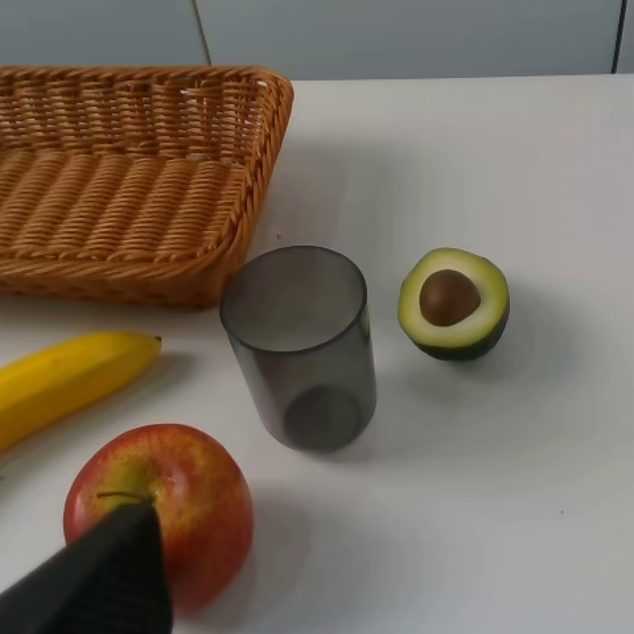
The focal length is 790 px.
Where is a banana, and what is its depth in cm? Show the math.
Pixel: (58, 382)
Edge pixels: (45, 349), (78, 411)
Size in pixels = sqrt((78 - 45)**2 + (411 - 349)**2) = 70 px
Physical size ~ 3.8 cm
Distance from the camera = focal length * physical size / size in pixels = 790 * 3.8 / 70 = 42.9 cm
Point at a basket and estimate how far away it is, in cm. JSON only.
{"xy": [182, 280], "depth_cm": 47.1}
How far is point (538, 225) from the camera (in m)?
0.538
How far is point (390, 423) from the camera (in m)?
0.438
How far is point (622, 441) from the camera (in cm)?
42.3
